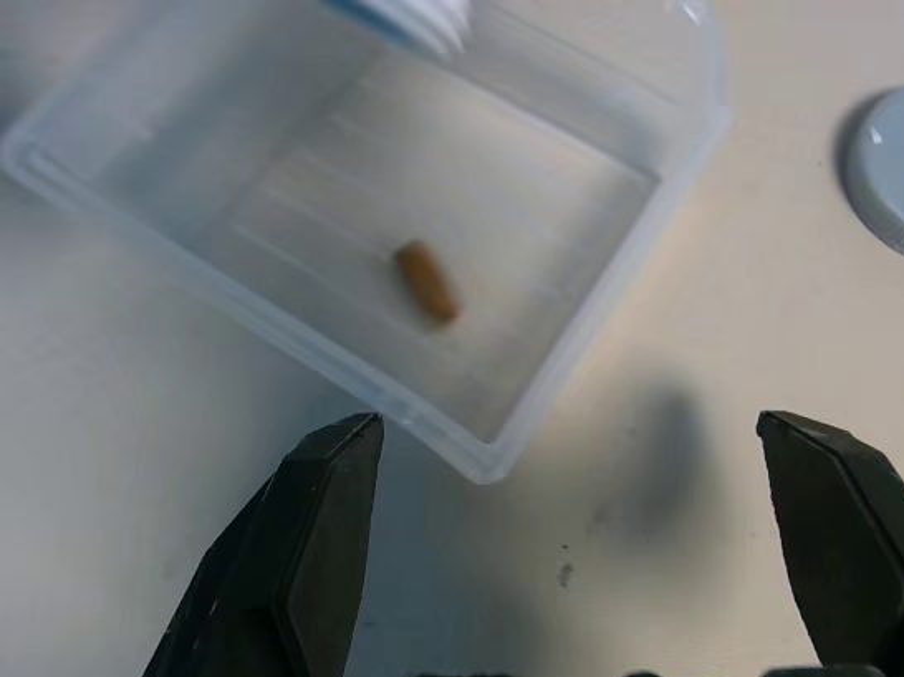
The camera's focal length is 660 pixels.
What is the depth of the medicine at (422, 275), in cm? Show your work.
Real size ≈ 2.3 cm
Edge pixels: (407, 245), (446, 323)
Size in the image = sqrt((446 - 407)^2 + (323 - 245)^2) = 87 px
Depth = focal length * real size / size in the image = 660 * 2.3 / 87 = 17.4 cm
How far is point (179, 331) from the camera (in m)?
0.17
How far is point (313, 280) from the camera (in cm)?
17.0
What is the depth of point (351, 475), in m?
0.11
